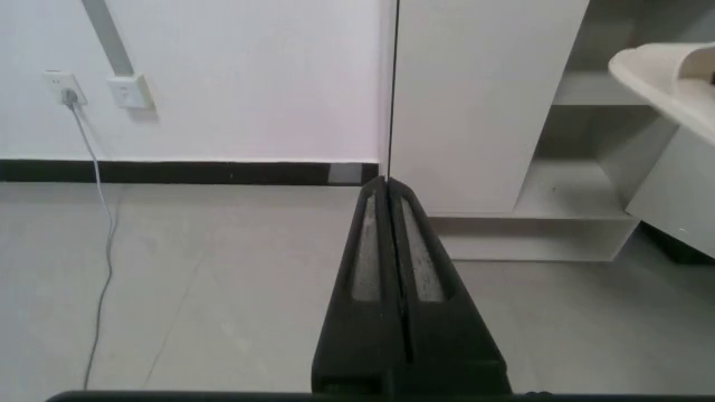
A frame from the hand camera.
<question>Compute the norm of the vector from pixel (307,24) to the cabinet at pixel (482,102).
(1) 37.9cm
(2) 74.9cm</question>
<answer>1</answer>
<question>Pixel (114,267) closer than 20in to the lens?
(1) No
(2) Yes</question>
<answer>1</answer>
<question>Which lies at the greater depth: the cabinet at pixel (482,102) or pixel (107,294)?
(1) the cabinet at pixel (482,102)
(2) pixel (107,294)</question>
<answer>2</answer>
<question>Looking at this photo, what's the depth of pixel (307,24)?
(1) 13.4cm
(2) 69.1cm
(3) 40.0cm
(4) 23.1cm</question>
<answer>2</answer>
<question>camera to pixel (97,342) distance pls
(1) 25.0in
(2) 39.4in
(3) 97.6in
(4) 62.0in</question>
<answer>1</answer>
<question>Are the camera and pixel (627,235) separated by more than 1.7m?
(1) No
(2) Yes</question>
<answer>1</answer>
